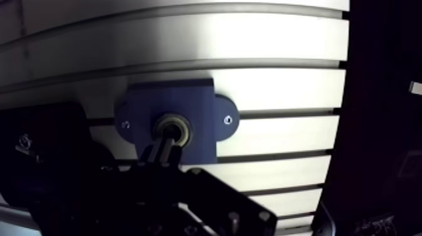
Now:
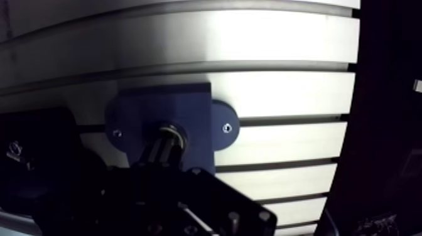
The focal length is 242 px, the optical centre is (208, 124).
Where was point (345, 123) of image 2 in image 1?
[338, 116]
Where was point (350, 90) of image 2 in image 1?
[341, 85]
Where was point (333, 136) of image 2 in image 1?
[326, 129]
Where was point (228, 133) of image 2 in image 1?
[229, 125]
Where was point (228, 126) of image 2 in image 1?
[229, 118]
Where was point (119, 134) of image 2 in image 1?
[128, 126]
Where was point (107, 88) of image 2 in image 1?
[117, 83]
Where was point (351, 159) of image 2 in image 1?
[349, 160]
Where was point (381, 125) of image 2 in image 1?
[378, 126]
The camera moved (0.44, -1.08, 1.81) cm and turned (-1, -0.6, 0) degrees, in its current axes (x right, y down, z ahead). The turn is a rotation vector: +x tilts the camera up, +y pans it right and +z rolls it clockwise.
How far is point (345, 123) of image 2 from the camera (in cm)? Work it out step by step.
Same point in image 1: (338, 116)
Lens distortion: too large to triangulate
Estimated depth ≈ 20.9 cm
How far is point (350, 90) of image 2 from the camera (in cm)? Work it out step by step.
Same point in image 1: (341, 85)
Lens distortion: too large to triangulate
Estimated depth ≈ 19.4 cm
